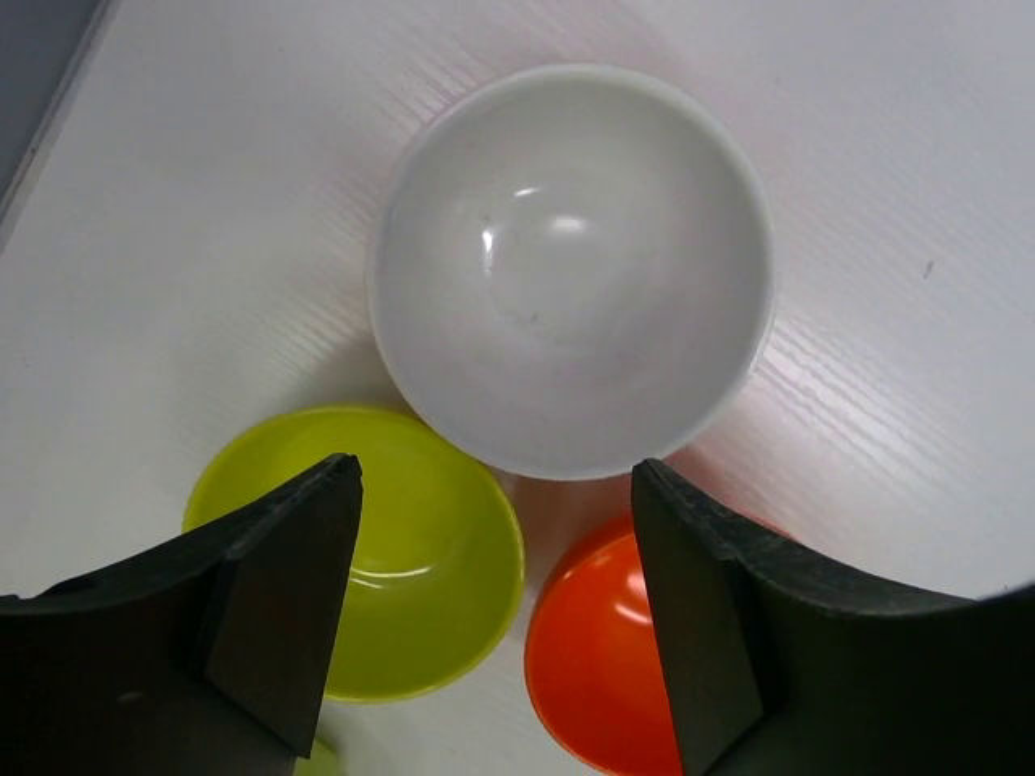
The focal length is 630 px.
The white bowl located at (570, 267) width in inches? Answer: 4.5 in.
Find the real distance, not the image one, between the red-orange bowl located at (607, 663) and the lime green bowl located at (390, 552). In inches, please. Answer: 3.9 in.
